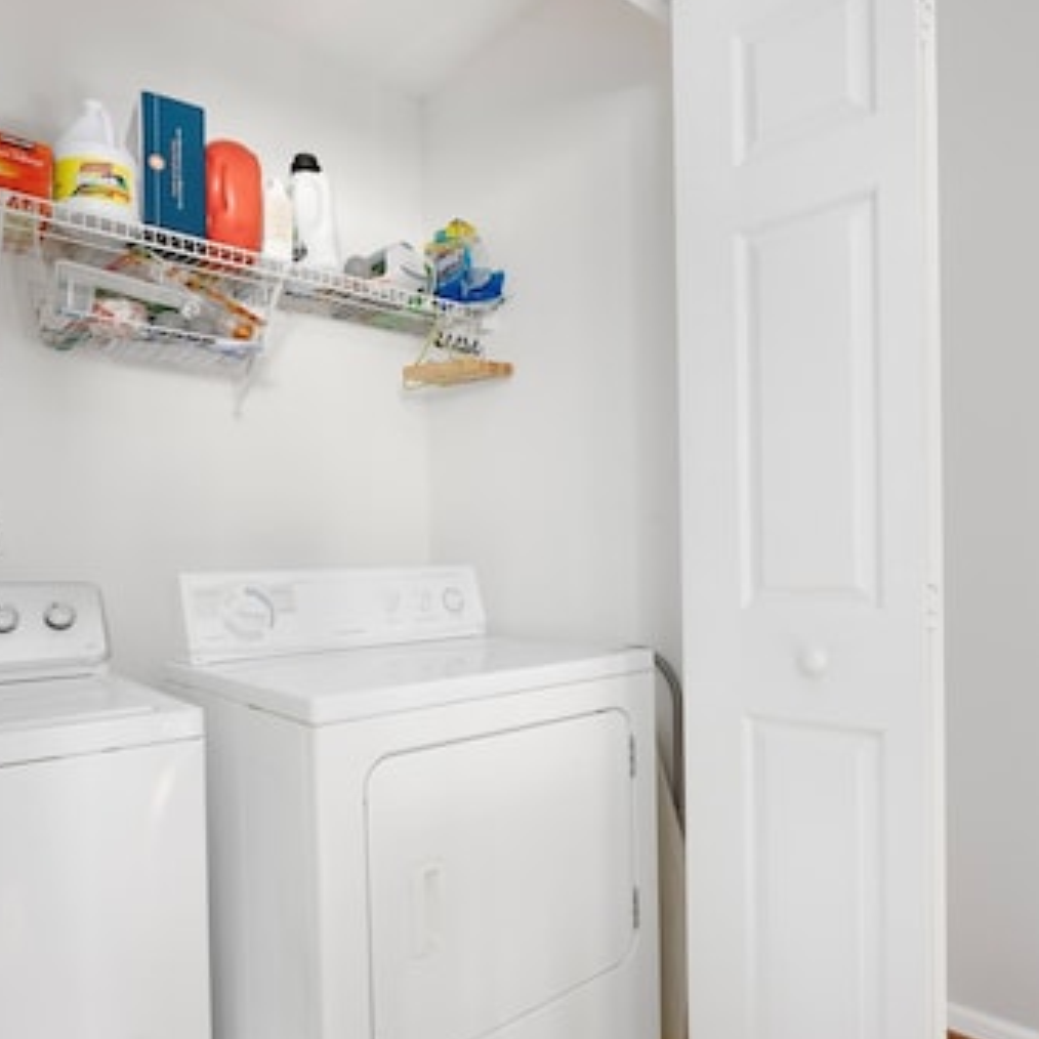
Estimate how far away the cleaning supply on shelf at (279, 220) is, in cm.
199.1
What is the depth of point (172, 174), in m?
1.798
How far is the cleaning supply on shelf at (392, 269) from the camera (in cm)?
218.4
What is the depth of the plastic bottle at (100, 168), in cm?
166.3
